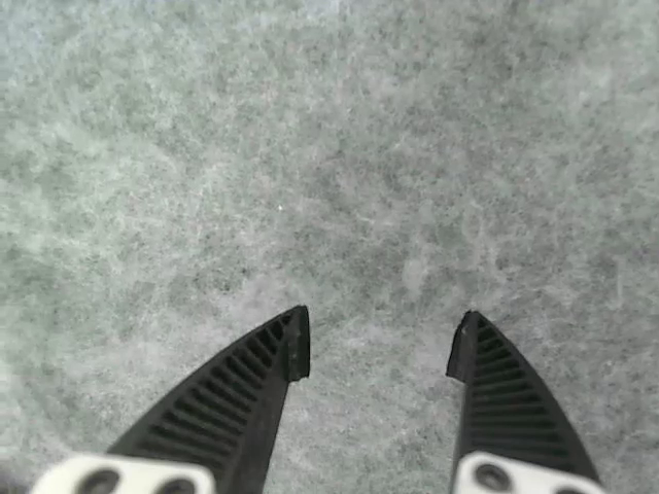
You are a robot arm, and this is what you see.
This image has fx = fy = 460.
> Tell me how far into the scene the surface at 75,477 sits, measured from the camera.
Around 6.8 cm.
> How much distance separates the camera from the surface at 47,217?
I'd estimate 14.4 cm.
> If I'm looking through this camera, how far away is the surface at 509,22?
Somewhere near 12.8 cm.
> Depth estimate for the surface at 120,416, please.
I'd say 14.8 cm.
> From where this photo was taken, how far away is the surface at 391,282?
Roughly 13.6 cm.
